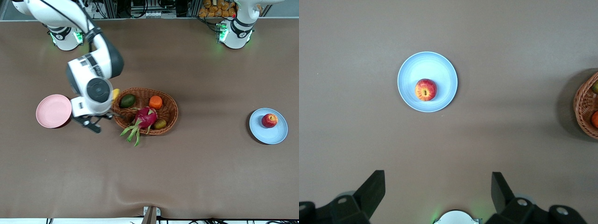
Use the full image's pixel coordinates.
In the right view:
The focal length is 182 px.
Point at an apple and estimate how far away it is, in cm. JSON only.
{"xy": [425, 89], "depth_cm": 56.3}
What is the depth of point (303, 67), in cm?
61.7
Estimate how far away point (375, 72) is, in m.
0.618
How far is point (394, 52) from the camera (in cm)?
60.4
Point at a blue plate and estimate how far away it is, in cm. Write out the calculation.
Pixel: (440, 68)
Edge pixels: (427, 51), (427, 112)
Apparent size = 112 - 51 = 61 px
Actual size ~ 19.9 cm
Depth = focal length * actual size / apparent size = 182 * 19.9 / 61 = 59.4 cm
